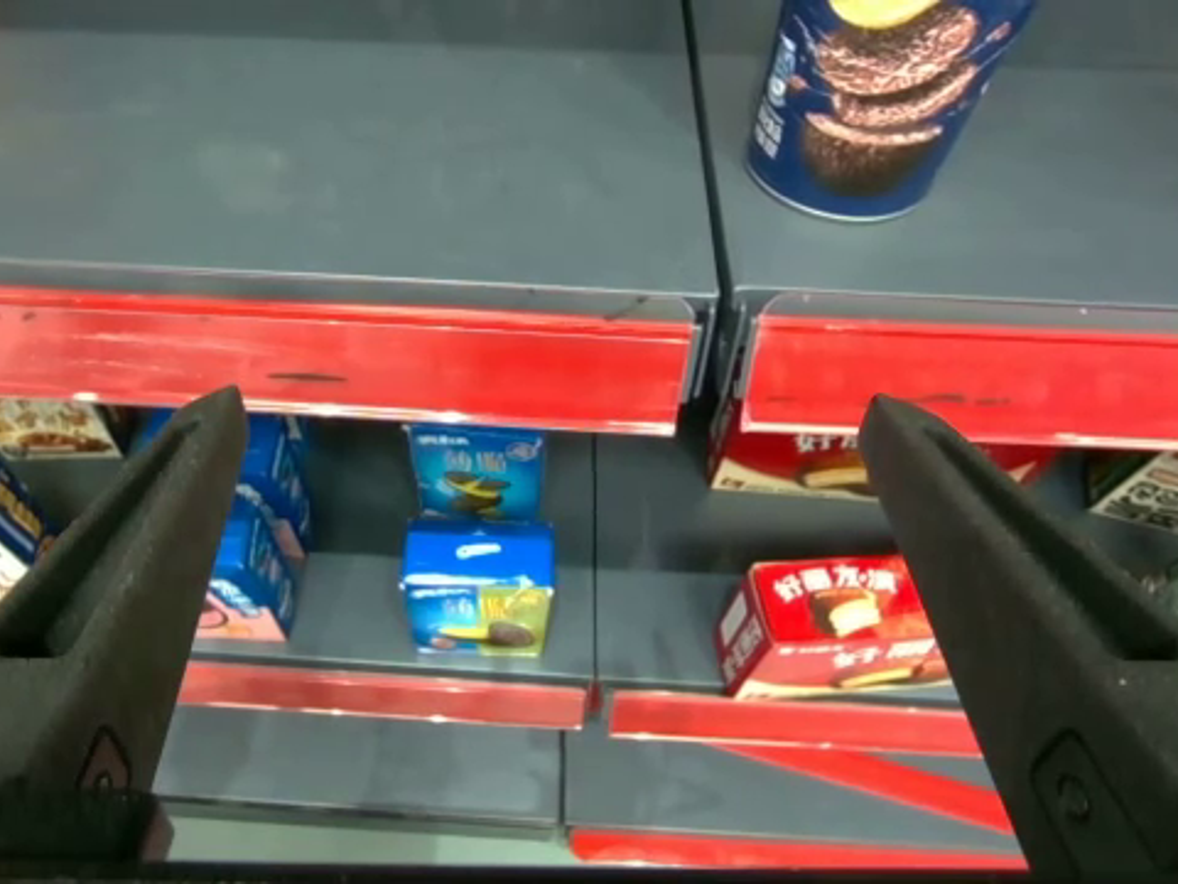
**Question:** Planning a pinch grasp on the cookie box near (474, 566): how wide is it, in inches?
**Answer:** 3.8 inches

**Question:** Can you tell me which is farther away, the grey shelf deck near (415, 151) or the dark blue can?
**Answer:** the grey shelf deck

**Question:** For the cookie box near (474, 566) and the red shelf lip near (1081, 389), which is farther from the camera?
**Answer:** the cookie box

